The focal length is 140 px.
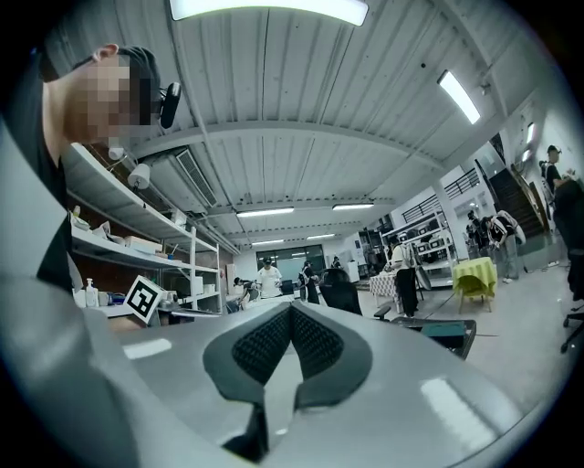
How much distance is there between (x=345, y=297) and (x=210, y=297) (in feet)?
8.054

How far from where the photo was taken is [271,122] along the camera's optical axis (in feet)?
4.482

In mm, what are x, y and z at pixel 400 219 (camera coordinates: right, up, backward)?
(5282, 664, -5760)

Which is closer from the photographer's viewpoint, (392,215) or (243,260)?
(243,260)

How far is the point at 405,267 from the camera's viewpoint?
1.877 m

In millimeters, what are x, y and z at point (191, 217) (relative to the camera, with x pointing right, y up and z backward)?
(-2221, 358, -2633)

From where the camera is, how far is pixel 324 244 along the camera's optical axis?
5282 millimetres

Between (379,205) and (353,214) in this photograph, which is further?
(353,214)

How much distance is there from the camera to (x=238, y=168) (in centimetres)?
205.7

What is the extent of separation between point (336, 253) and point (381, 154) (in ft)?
12.618

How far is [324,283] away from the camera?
1346 mm

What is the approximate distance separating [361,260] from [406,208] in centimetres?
380.5

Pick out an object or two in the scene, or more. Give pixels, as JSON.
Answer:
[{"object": "box", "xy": [450, 331]}]

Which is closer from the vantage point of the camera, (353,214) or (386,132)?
(386,132)

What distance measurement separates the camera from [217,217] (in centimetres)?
339.6

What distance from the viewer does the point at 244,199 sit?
2937 mm

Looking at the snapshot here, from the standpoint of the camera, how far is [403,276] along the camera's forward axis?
1864 mm

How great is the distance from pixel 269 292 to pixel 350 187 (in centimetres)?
294.6
